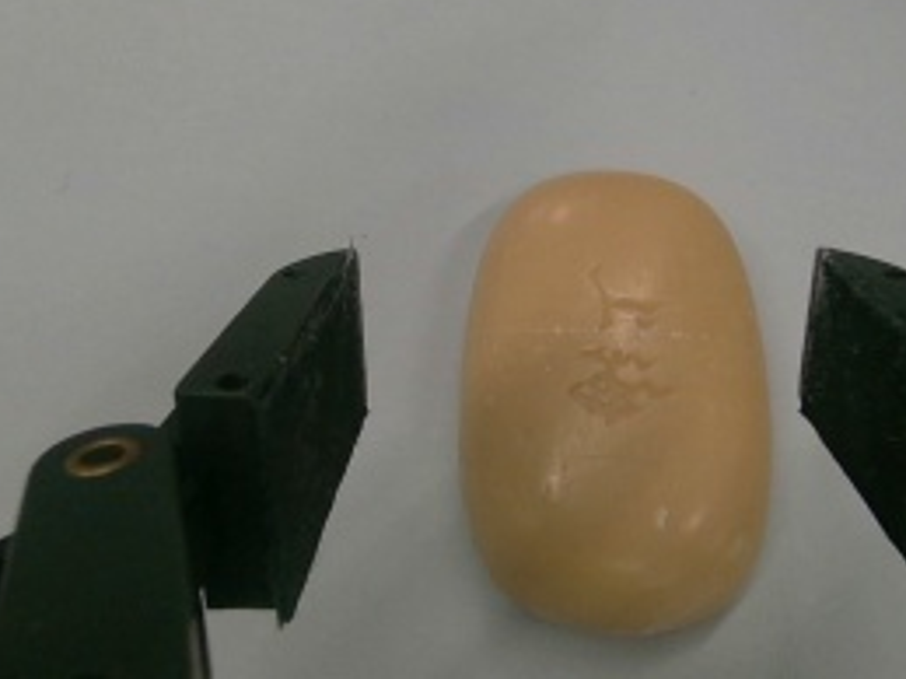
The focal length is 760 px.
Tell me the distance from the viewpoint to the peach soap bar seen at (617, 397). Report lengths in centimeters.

Maybe 13.3cm.

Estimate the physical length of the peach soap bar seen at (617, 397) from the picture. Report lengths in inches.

Approximately 3.4in.

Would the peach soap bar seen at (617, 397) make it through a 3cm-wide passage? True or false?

False

